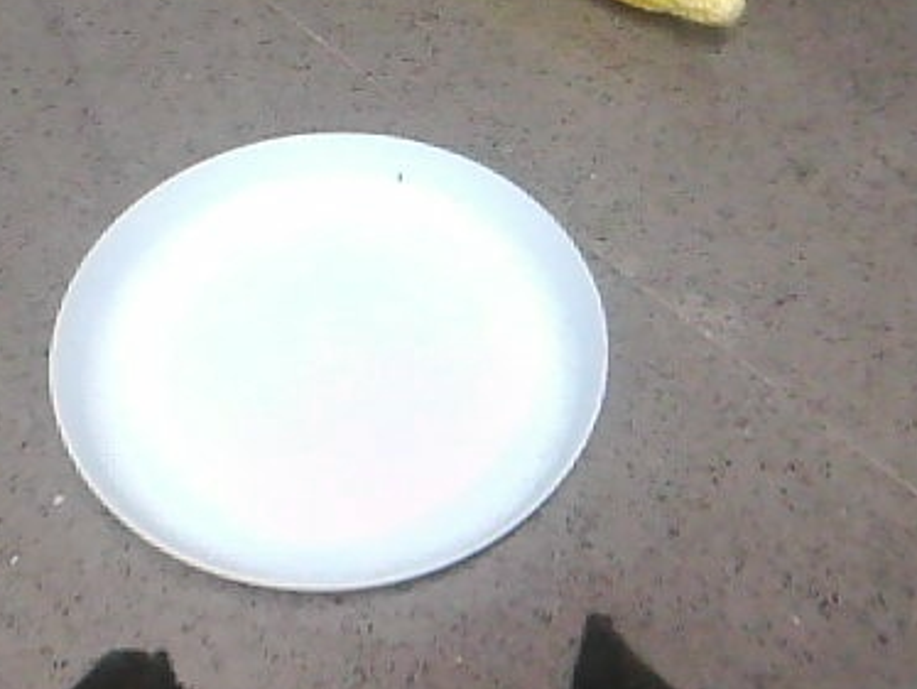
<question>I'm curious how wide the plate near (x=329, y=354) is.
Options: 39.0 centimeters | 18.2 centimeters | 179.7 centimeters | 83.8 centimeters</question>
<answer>18.2 centimeters</answer>
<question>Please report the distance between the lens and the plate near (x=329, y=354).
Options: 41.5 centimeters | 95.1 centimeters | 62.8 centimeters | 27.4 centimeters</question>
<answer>41.5 centimeters</answer>
